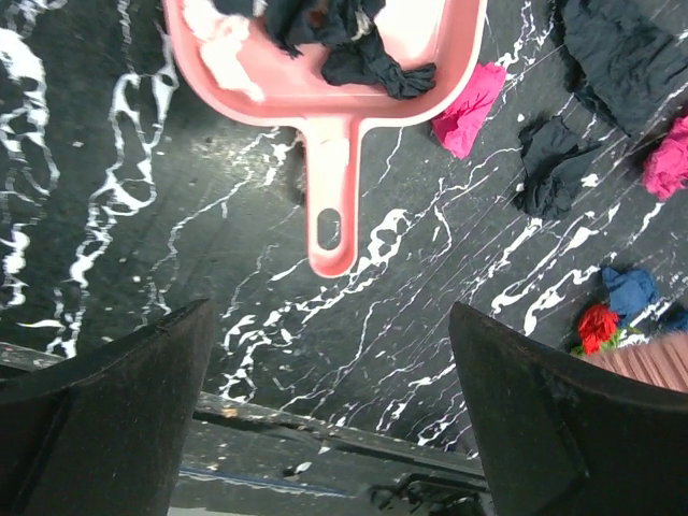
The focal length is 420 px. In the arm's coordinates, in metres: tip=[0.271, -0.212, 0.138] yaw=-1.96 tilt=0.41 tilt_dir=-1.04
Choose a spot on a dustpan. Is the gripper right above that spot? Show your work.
Dustpan: pixel (331, 183)
Going straight down, the gripper lands at: (280, 187)
Offset right in the image ≈ 0.022 m
Offset up in the image ≈ 0.015 m
Image right, in the arm's axes = (cos(yaw), sin(yaw)) = (cos(-1.96), sin(-1.96)) = (-0.379, -0.925)
Image up, in the arm's axes = (-sin(yaw), cos(yaw)) = (0.925, -0.379)
Move = offset right × image right + offset up × image up = 0.022 × (-0.379, -0.925) + 0.015 × (0.925, -0.379) = (0.006, -0.026) m
Goal = tip + move = (0.271, -0.212) + (0.006, -0.026) = (0.277, -0.238) m
Distance to move = √(0.006² + (-0.026)²) = 0.027 m
Lined up (within 0.02 m)? 0.027 ≥ 0.02, so no
